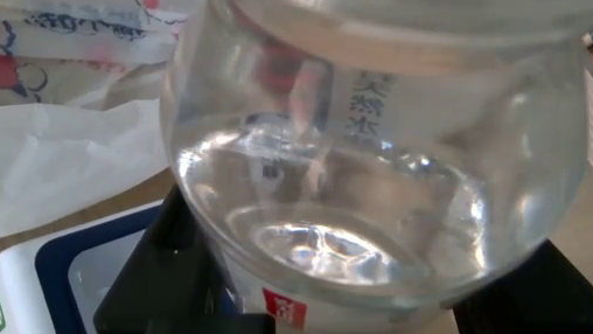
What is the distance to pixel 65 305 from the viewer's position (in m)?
0.182

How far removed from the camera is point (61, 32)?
0.299m

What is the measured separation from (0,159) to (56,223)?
1.80 inches

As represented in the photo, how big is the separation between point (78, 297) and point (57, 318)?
12mm

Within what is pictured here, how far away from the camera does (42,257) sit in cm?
18.4

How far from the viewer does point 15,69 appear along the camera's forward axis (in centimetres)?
27.0

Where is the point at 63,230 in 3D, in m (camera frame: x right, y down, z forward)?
(-0.119, 0.033, 0.194)

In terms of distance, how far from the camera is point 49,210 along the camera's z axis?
0.608 feet

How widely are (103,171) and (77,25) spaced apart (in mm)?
176

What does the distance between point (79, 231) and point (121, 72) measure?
0.174 metres

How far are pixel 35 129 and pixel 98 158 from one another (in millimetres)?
33

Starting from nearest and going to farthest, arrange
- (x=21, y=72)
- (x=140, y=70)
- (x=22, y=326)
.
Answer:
(x=22, y=326) < (x=21, y=72) < (x=140, y=70)

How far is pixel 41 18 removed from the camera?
288 millimetres

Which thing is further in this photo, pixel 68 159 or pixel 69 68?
pixel 69 68

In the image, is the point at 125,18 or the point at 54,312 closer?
the point at 54,312

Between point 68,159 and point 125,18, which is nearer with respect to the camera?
point 68,159

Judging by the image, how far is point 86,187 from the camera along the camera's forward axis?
0.198m

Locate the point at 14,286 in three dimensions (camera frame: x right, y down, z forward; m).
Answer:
(-0.133, 0.057, 0.179)

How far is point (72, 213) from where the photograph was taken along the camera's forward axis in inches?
7.83

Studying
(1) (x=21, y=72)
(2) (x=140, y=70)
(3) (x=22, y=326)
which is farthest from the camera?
(2) (x=140, y=70)

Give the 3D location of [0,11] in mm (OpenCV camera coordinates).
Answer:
(-216, -114, 267)

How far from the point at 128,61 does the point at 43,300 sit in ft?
0.733

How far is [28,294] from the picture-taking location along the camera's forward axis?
6.99 inches
